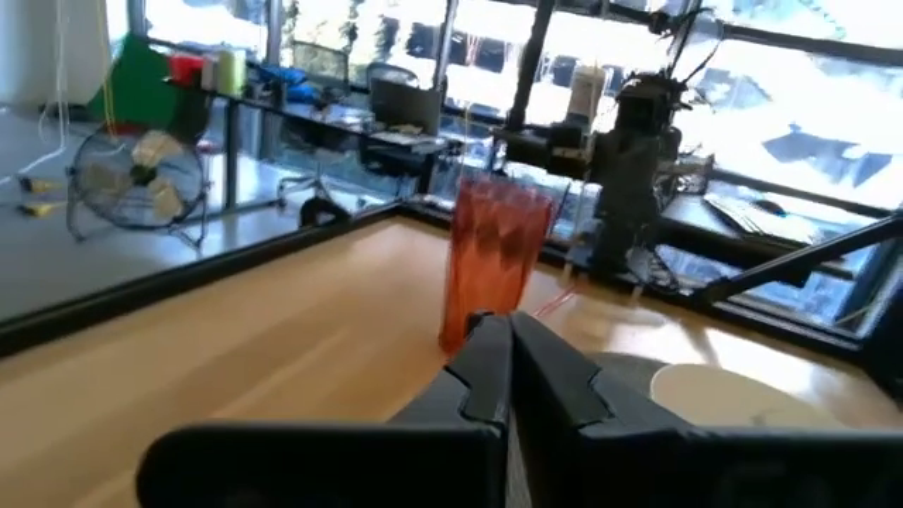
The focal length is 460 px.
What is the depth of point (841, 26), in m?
2.48
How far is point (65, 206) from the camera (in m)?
2.81
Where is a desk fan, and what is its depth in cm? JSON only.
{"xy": [138, 182], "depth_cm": 260.9}
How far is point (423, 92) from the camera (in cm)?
241.0
